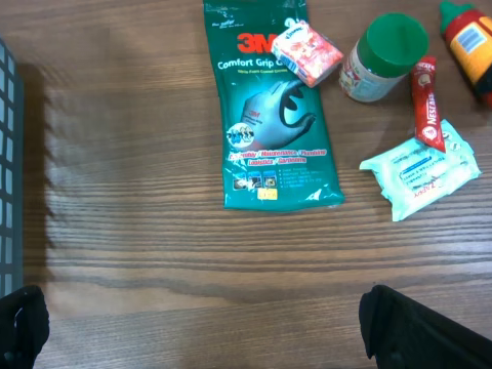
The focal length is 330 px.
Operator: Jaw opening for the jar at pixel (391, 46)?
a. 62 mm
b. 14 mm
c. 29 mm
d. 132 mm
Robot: a.
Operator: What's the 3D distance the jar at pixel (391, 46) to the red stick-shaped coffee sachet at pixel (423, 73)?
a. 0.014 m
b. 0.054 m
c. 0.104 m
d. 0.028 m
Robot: c.
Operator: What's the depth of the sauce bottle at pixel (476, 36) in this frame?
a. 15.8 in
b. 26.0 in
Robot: a.
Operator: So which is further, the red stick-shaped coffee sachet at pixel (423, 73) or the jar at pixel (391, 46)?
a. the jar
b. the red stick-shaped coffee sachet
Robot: b.
